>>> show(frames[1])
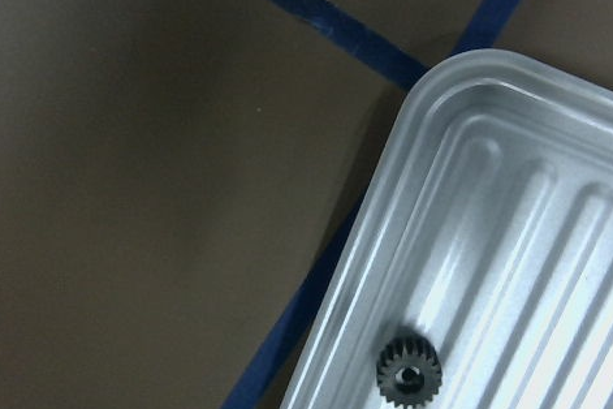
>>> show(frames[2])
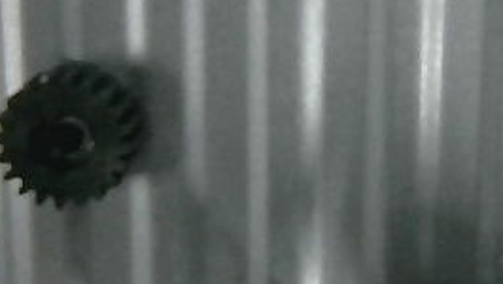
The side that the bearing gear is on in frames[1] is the right.
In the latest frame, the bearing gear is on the left.
